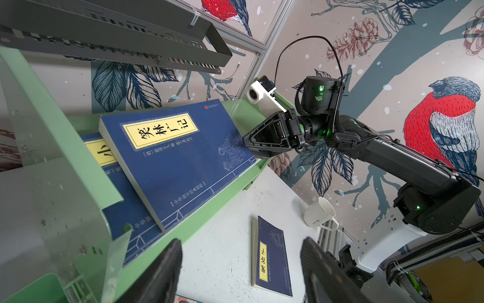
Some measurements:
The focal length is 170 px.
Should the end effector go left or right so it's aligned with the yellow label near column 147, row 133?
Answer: left
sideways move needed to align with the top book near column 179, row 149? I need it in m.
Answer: 0.081 m left
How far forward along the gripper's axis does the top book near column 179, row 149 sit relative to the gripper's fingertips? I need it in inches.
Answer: about 5.7 in
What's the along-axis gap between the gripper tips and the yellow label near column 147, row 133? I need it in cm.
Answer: about 14.0 cm
